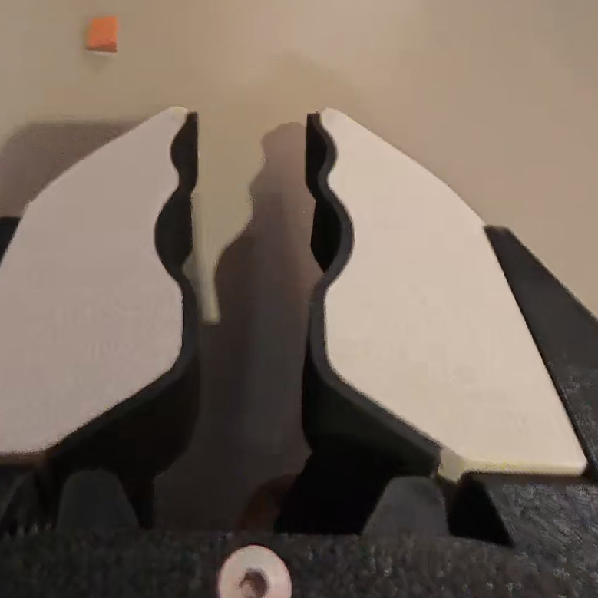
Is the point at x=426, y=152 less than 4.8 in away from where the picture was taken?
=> No.
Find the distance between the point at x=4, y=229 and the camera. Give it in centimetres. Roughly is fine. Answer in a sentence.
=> From the lens, the point at x=4, y=229 is about 9 cm away.
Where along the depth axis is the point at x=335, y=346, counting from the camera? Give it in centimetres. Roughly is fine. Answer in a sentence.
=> The z-distance from the camera to the point at x=335, y=346 is 8 cm.
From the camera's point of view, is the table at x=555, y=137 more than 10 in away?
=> No.
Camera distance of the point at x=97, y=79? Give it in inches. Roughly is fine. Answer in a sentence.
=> From the lens, the point at x=97, y=79 is about 6 in away.
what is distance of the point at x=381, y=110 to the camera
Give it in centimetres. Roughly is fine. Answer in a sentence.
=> From the viewpoint of this photo, the point at x=381, y=110 is 17 cm away.
